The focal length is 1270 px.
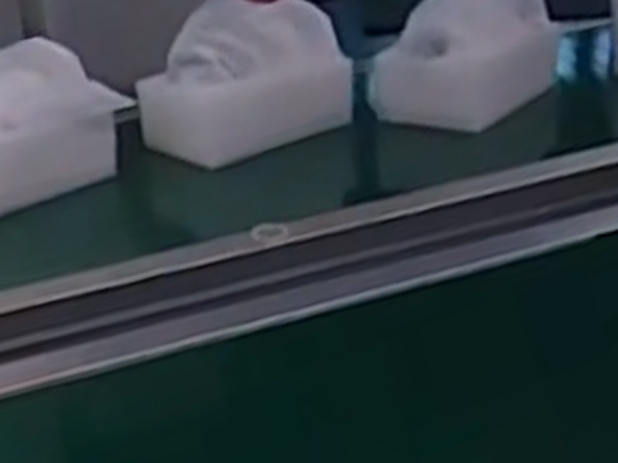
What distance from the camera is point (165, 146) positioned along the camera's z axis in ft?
4.333

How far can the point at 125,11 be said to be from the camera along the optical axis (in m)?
1.513

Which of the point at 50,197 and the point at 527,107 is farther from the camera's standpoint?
the point at 527,107

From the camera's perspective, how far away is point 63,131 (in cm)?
121.8

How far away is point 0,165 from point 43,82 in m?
0.111

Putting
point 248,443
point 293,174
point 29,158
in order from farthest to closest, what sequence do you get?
1. point 248,443
2. point 293,174
3. point 29,158

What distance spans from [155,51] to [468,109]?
1.299ft

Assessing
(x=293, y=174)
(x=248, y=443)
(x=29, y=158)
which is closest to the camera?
(x=29, y=158)

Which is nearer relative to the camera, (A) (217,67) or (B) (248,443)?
(A) (217,67)

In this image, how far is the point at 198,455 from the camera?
1738 mm

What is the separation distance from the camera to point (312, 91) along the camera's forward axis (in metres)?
1.319

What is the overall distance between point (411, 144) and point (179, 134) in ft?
0.886

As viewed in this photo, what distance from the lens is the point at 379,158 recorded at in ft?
4.711

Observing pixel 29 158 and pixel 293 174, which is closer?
pixel 29 158

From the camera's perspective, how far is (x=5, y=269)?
1256 millimetres

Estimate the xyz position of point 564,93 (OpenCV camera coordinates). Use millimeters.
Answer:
(286, -154, 1480)

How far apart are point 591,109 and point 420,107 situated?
0.206 meters

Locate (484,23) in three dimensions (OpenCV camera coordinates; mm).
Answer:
(182, -217, 1376)

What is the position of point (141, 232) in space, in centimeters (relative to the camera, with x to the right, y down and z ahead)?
(-17.5, 0.1, 132.0)

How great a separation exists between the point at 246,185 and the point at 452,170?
23.3 centimetres

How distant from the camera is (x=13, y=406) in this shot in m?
1.801

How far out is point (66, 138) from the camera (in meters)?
1.222

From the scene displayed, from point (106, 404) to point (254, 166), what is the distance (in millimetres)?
561
